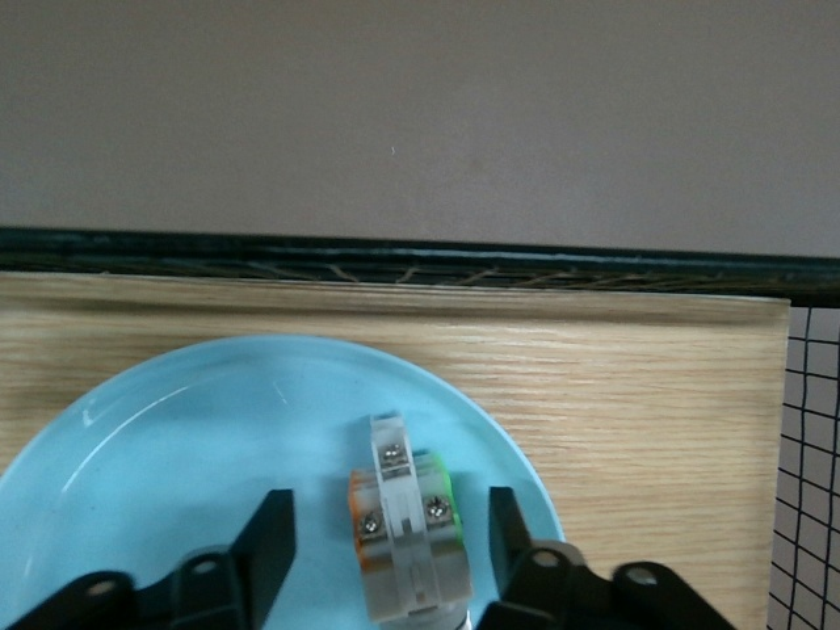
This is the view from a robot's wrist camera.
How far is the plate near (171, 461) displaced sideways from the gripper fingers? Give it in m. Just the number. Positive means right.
-0.073
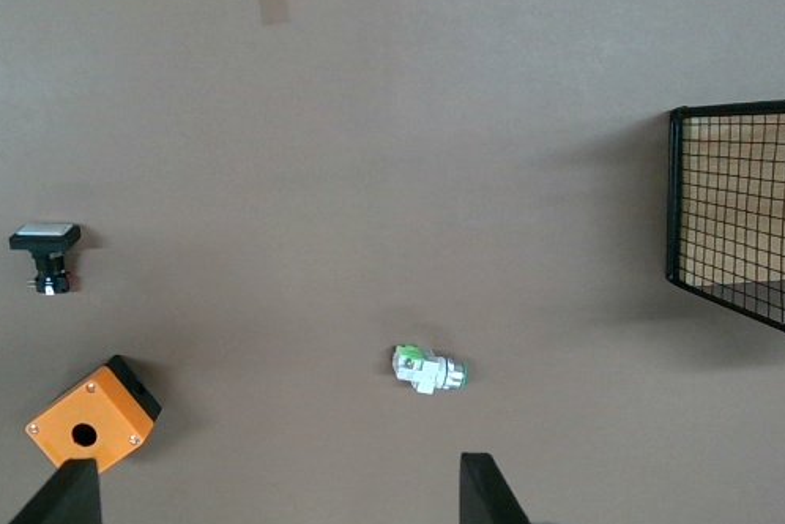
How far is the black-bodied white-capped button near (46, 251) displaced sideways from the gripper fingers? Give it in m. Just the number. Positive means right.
-0.228
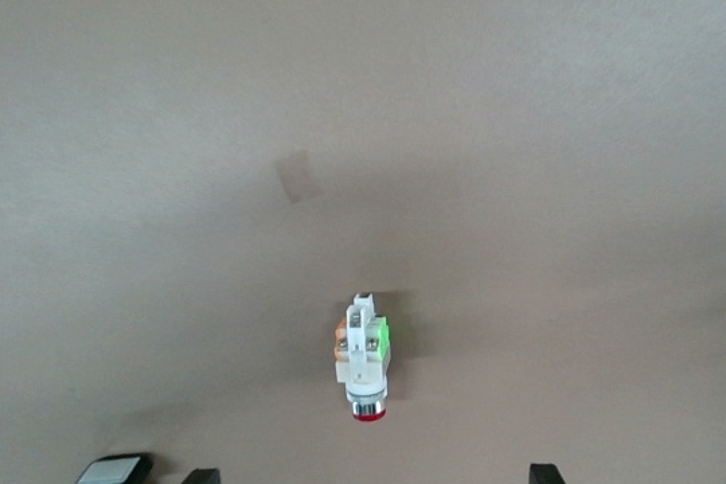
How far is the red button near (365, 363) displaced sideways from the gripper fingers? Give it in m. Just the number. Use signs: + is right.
-0.020
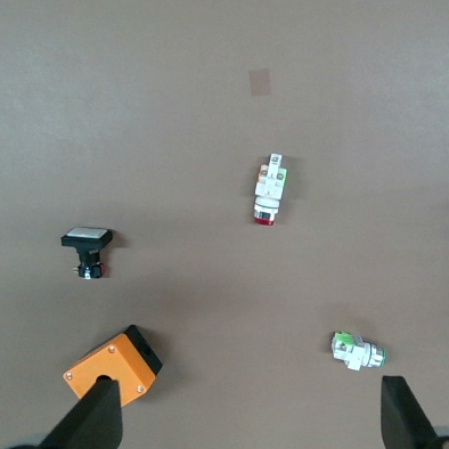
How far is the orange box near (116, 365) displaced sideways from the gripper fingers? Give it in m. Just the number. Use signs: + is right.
-0.184
